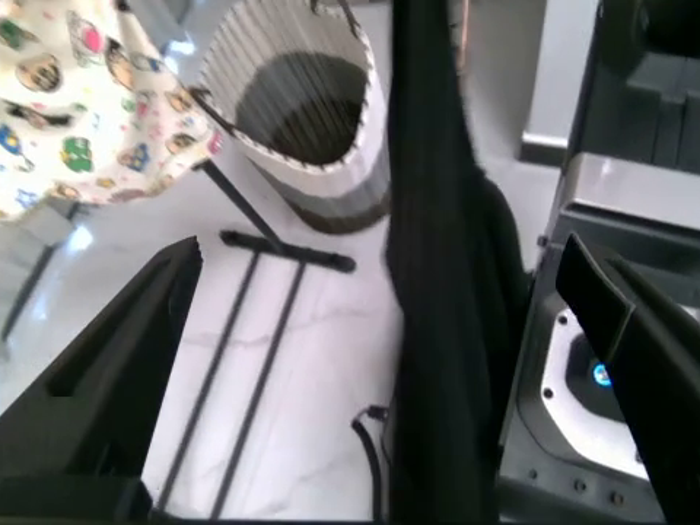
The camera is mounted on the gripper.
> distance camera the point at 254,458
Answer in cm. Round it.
112 centimeters.
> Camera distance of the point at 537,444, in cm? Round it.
37 centimeters.
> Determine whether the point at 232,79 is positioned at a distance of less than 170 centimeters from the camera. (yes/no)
Yes.
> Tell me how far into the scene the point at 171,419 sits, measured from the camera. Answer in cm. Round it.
121 centimeters.
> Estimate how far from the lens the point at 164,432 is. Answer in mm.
1191 millimeters.
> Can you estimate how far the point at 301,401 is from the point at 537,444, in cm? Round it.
84 centimeters.
